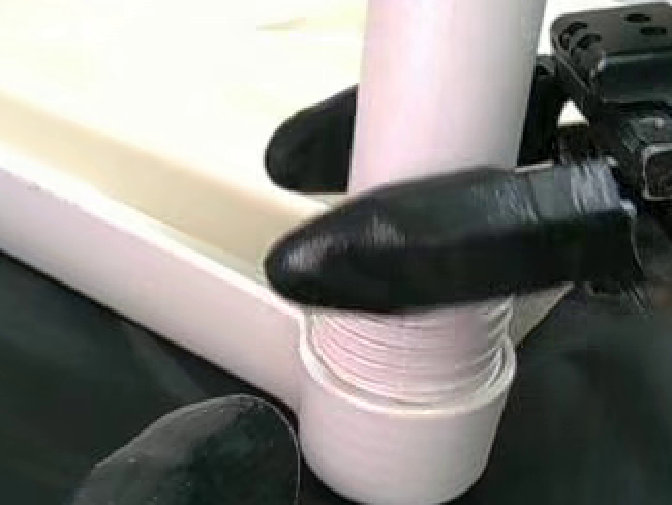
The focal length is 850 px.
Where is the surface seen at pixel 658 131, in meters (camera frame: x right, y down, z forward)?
(0.061, -0.023, 0.154)

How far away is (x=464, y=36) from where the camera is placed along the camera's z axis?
15.4 centimetres

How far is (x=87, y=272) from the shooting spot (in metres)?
0.250

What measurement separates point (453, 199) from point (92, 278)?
0.442 ft

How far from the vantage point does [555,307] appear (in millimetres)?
282

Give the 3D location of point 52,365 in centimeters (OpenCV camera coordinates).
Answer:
(-7.3, 3.0, 22.8)

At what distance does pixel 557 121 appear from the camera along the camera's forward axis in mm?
200

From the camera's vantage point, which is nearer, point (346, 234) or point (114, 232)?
point (346, 234)

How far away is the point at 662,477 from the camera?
0.702 feet

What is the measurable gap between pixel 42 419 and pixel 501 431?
0.376 ft

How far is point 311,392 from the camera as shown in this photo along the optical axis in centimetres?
19.4

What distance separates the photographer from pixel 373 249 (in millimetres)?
153

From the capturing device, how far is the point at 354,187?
181 mm

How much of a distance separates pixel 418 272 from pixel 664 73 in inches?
2.49

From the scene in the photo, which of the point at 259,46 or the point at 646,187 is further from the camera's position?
the point at 259,46

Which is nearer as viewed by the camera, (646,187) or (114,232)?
(646,187)

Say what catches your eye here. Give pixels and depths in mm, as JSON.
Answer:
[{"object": "corner socket", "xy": [398, 419], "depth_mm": 181}]

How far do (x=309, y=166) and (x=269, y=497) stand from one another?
148 millimetres
